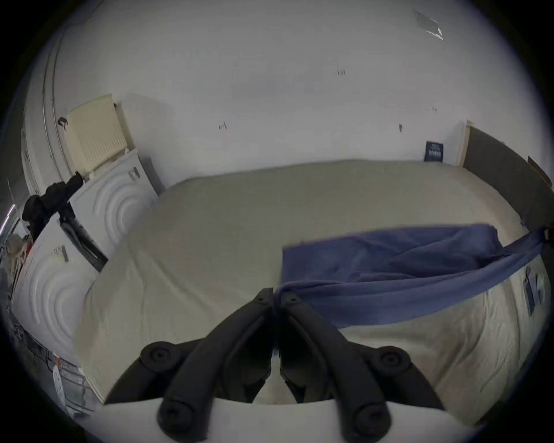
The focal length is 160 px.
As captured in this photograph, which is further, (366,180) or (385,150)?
(385,150)

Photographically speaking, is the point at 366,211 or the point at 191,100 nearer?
the point at 366,211

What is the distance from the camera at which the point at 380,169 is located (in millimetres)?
636

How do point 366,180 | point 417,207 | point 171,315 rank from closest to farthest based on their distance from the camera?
point 171,315 → point 417,207 → point 366,180

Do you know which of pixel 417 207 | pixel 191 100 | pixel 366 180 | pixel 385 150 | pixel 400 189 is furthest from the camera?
pixel 385 150

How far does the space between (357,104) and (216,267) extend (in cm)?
91.9

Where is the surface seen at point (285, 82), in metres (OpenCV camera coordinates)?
(0.040, -0.659, 0.591)

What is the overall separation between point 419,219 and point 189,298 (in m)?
0.636

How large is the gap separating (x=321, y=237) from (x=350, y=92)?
2.429 feet

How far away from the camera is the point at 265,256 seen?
367 millimetres

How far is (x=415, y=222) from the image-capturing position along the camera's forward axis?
1.169ft

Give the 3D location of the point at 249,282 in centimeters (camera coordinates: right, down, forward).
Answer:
(-5.8, 12.4, 32.1)

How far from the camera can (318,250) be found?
1.127 ft

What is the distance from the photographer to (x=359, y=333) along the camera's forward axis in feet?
0.672

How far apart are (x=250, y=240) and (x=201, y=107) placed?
0.795 m

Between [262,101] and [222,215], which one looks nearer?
[222,215]

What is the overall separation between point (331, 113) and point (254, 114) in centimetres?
38.9

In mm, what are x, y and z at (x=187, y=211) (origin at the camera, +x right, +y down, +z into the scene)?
(-369, -45, 605)

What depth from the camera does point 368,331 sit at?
0.663 feet

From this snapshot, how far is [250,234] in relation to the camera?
43.6 centimetres

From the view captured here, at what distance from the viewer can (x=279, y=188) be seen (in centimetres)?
61.7

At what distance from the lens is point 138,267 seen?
1.307 feet

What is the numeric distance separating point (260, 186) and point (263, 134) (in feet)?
1.092
